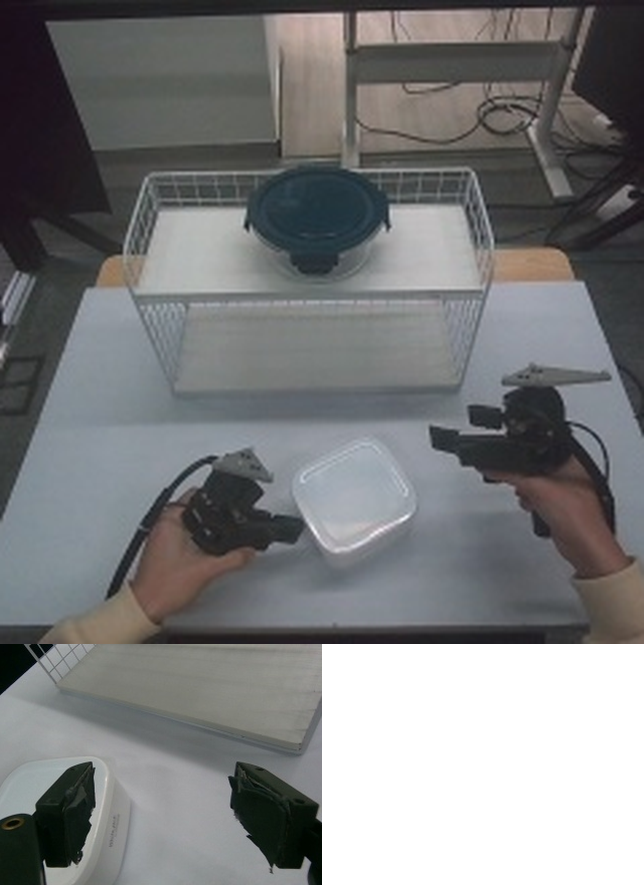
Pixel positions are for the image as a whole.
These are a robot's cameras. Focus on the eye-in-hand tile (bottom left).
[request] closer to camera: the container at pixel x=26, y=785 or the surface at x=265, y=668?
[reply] the container at pixel x=26, y=785
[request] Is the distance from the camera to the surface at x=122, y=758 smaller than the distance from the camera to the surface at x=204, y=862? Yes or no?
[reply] no
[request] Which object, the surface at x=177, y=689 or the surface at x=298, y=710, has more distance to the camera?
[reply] the surface at x=177, y=689
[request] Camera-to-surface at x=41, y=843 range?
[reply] approx. 0.065 metres
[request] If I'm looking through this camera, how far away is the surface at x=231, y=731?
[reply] approx. 0.236 metres
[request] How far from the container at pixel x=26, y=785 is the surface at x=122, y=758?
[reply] approx. 0.109 metres
